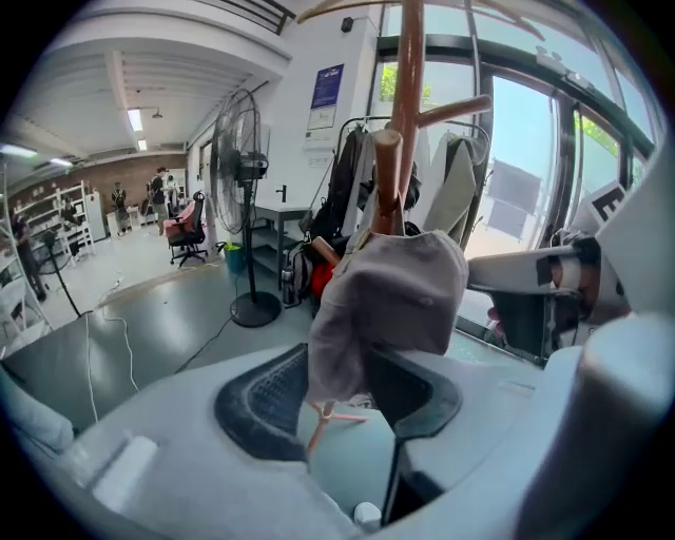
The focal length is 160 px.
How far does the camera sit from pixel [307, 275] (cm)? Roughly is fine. Around 134 cm.
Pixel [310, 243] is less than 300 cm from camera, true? Yes.
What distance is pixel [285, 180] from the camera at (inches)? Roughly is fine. Around 60 in.
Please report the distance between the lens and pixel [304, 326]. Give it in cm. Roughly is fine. Around 110 cm.
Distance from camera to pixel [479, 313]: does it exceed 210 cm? No.
